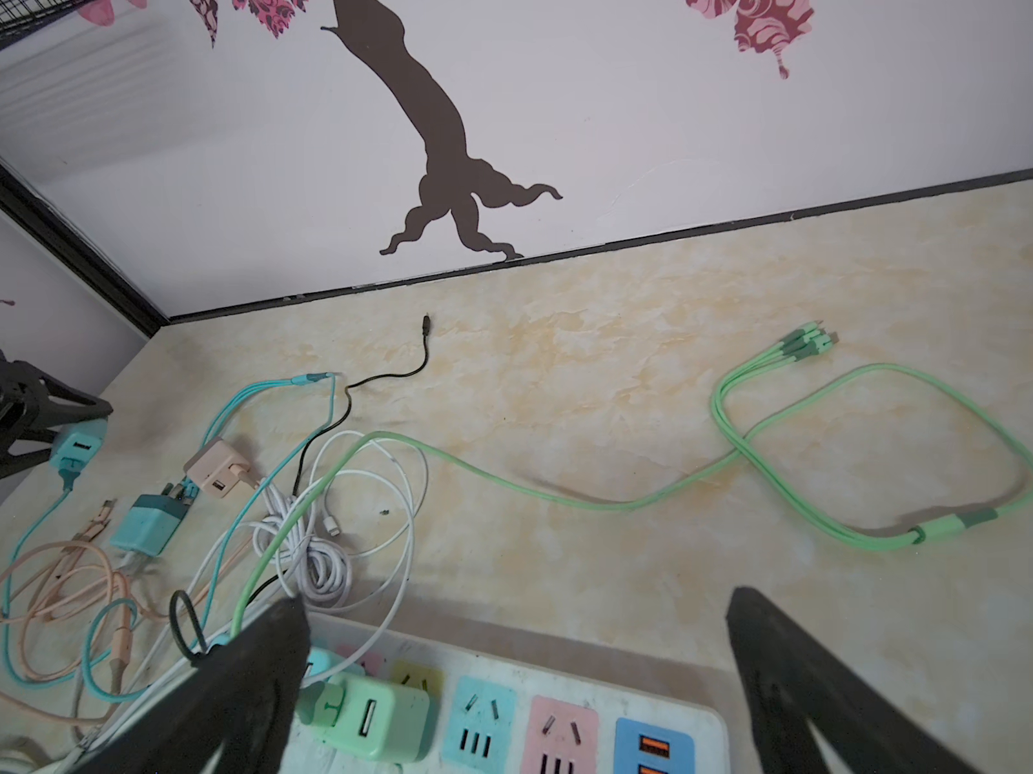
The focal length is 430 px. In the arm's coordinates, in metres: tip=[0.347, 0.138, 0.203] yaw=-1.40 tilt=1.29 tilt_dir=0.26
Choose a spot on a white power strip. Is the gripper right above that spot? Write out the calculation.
White power strip: pixel (436, 665)
Spot straight below the gripper: (615, 741)
Gap right in the image: about -0.093 m
Gap up in the image: about 0.036 m
Image right, in the arm's axes = (cos(yaw), sin(yaw)) = (cos(-1.40), sin(-1.40)) = (0.170, -0.985)
Image up, in the arm's axes = (-sin(yaw), cos(yaw)) = (0.985, 0.170)
Move = gap right * image right + gap up * image up = -0.093 * (0.170, -0.985) + 0.036 * (0.985, 0.170) = (0.020, 0.098) m
New position = tip + move = (0.347, 0.138) + (0.020, 0.098) = (0.367, 0.236) m
Length of the move = sqrt(0.020^2 + 0.098^2) = 0.100 m
Lined up (within 0.02 m)? 0.100 >= 0.02, so no
